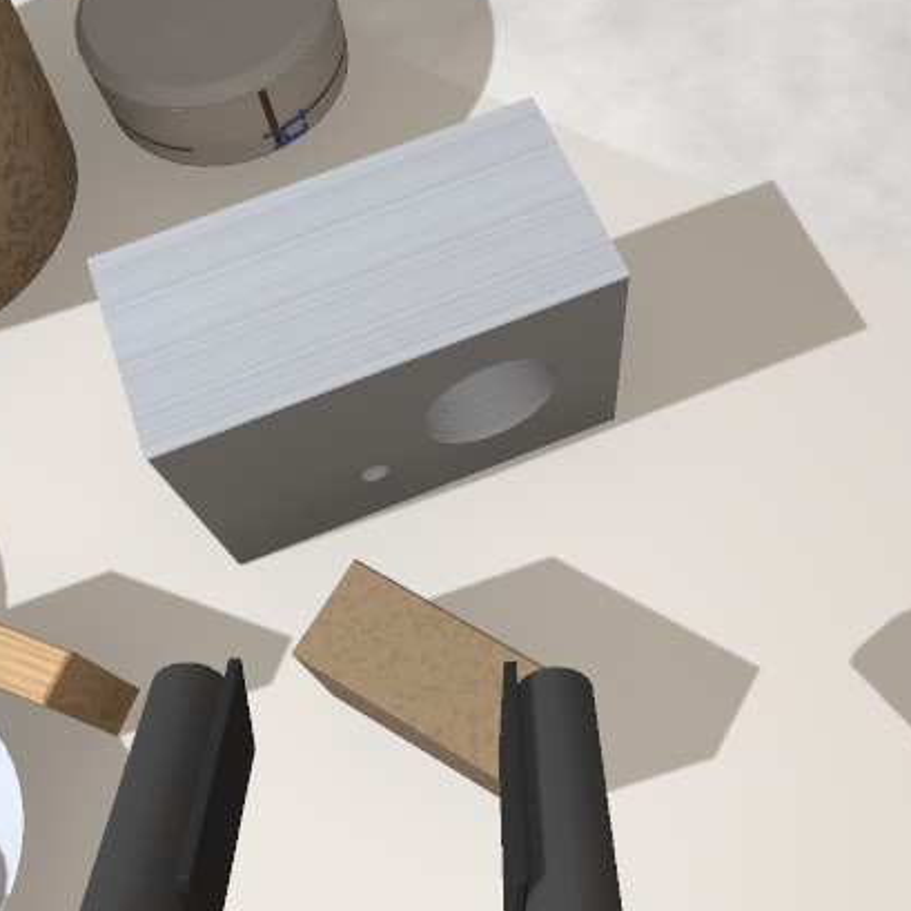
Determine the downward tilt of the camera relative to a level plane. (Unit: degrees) About 64°
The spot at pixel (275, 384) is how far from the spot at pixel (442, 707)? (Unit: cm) About 8.1 cm
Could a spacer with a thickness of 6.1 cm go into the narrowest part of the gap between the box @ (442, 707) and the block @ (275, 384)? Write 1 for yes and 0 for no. 0
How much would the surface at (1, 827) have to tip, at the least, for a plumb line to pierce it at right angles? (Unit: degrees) About 40°
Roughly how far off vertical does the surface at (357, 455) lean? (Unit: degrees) About 1°
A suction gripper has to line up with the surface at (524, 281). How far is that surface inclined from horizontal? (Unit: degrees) About 0°
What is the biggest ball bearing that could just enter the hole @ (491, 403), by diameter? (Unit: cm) About 3.6 cm
